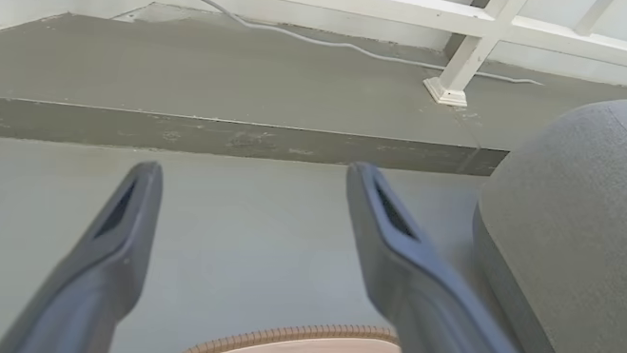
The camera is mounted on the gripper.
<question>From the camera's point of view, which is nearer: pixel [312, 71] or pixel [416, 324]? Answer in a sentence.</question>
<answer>Of pixel [312, 71] and pixel [416, 324], the lower depth value goes to pixel [416, 324].</answer>
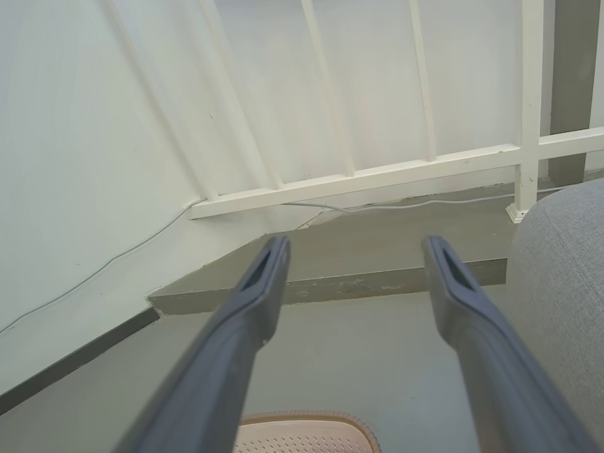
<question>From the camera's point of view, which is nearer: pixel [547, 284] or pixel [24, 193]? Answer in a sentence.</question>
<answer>Of pixel [547, 284] and pixel [24, 193], the lower depth value goes to pixel [547, 284].</answer>
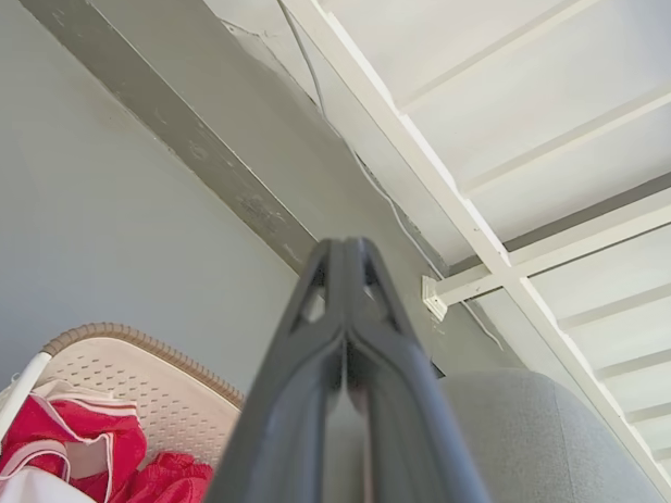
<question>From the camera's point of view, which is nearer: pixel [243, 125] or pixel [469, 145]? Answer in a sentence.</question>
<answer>Of pixel [243, 125] and pixel [469, 145], the lower depth value goes to pixel [243, 125].</answer>
